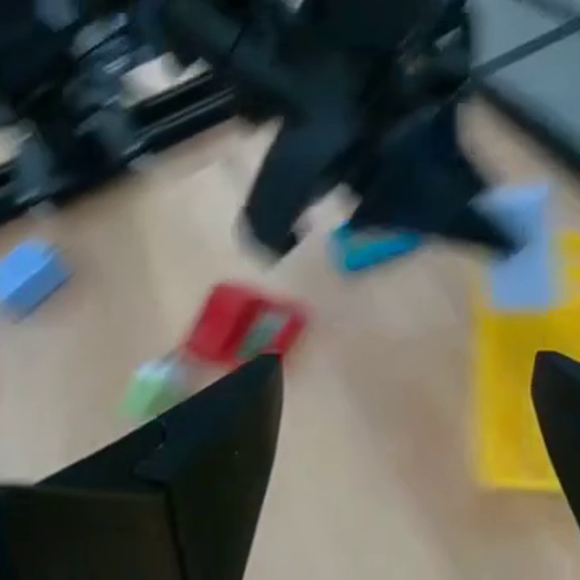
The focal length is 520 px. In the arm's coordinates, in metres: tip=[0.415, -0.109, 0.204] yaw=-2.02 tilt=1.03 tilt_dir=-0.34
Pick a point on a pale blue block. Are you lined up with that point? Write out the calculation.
Pale blue block: pixel (29, 274)
Where the gripper would land, going straight down: (460, 567)
Error right in the image ≈ -0.326 m
Error up in the image ≈ 0.219 m
Image right, in the arm's axes = (cos(yaw), sin(yaw)) = (cos(-2.02), sin(-2.02)) = (-0.434, -0.901)
Image up, in the arm's axes = (-sin(yaw), cos(yaw)) = (0.901, -0.434)
Move = error right × image right + error up × image up = -0.326 × (-0.434, -0.901) + 0.219 × (0.901, -0.434) = (0.339, 0.199) m
New position = tip + move = (0.415, -0.109) + (0.339, 0.199) = (0.754, 0.090) m
Distance to move = √(0.339² + 0.199²) = 0.393 m
Lined up (within 0.02 m)? 0.393 ≥ 0.02, so no
